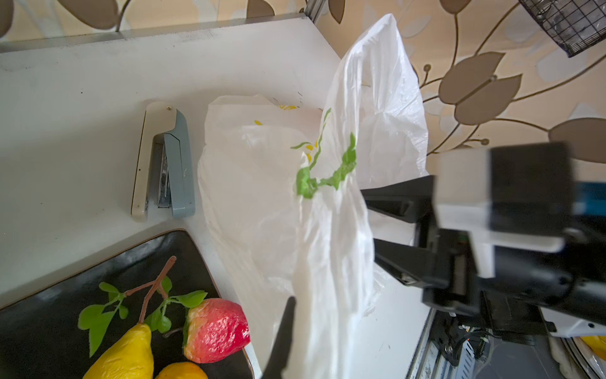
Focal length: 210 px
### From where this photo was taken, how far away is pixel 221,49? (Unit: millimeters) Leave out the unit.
430

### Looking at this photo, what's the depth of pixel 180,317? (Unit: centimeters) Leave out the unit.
22.7

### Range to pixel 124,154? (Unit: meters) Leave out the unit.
0.287

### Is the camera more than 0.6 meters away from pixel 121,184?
No.

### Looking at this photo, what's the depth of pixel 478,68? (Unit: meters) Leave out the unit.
0.484

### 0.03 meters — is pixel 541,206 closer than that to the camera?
No.

